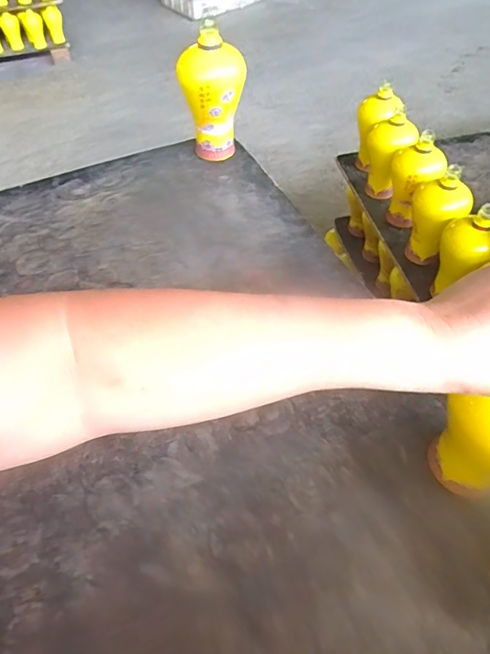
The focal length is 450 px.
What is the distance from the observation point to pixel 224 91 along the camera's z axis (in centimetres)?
69.9

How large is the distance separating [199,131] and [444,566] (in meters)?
0.715

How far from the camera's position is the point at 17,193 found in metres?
0.761

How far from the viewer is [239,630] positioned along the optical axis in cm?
38.9

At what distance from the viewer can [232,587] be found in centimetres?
41.2

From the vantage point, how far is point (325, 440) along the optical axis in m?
0.499

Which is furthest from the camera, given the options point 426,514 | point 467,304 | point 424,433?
point 424,433

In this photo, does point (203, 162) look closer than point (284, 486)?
No

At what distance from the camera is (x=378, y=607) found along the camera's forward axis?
1.288 feet

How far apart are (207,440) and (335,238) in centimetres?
107.9

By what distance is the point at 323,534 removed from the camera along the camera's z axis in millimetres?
434

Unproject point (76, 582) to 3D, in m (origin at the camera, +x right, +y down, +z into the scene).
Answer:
(-0.156, 0.237, 0.417)

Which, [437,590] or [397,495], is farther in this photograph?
[397,495]

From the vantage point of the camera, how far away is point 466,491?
0.448 metres

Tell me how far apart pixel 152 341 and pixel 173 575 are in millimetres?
279

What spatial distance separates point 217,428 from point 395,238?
713 millimetres

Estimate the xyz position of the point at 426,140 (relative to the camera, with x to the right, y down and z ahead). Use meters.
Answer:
(0.358, -0.370, 0.897)

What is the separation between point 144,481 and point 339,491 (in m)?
0.204

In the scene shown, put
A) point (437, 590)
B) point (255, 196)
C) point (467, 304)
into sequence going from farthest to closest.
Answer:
point (255, 196) → point (437, 590) → point (467, 304)

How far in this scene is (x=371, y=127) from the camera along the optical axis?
3.379 ft

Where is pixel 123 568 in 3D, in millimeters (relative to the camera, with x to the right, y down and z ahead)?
(-114, 228, 425)

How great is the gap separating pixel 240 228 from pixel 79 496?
448 mm

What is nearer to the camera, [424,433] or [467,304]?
[467,304]
